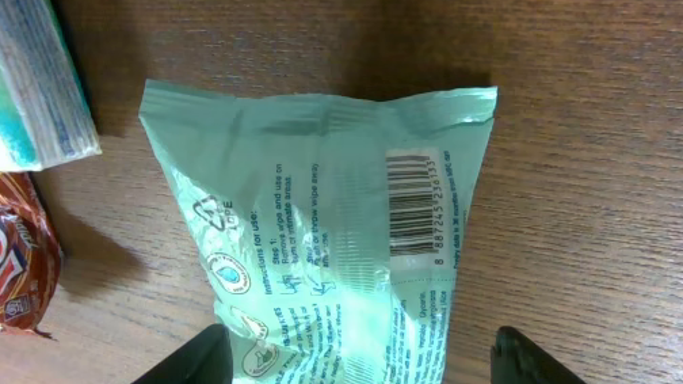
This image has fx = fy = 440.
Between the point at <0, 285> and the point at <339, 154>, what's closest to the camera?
The point at <339, 154>
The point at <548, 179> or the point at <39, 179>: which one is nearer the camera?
The point at <548, 179>
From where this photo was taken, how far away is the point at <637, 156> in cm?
~10.5 cm
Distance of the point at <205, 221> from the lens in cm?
~10.0 cm
